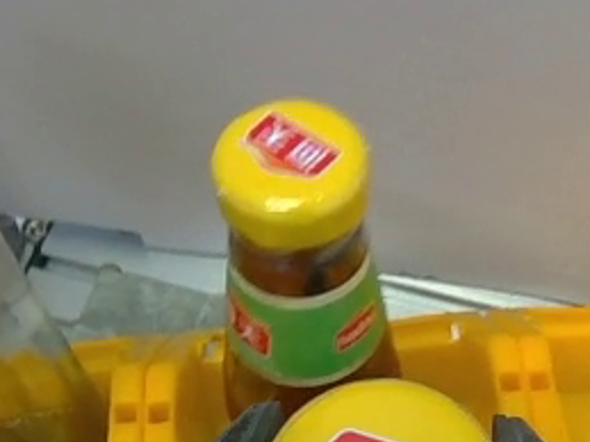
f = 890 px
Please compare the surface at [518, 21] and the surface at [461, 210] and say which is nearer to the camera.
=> surface at [518, 21]
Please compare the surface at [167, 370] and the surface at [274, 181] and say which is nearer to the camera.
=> surface at [274, 181]
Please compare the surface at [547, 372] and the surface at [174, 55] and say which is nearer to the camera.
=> surface at [547, 372]
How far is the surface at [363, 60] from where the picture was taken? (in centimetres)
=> 30.2
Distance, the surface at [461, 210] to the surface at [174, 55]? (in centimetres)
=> 12.2
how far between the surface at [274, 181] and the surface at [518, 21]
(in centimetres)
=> 11.9
